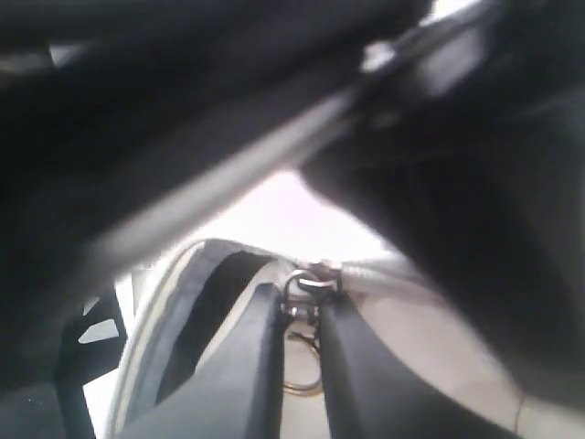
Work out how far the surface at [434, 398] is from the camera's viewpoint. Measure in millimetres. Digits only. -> 68
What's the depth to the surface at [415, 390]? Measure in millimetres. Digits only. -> 71
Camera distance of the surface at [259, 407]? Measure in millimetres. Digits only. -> 68
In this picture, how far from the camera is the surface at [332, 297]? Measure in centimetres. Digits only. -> 10.7
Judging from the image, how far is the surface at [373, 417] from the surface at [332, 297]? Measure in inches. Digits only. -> 1.8
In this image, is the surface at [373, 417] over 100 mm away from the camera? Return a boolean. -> False
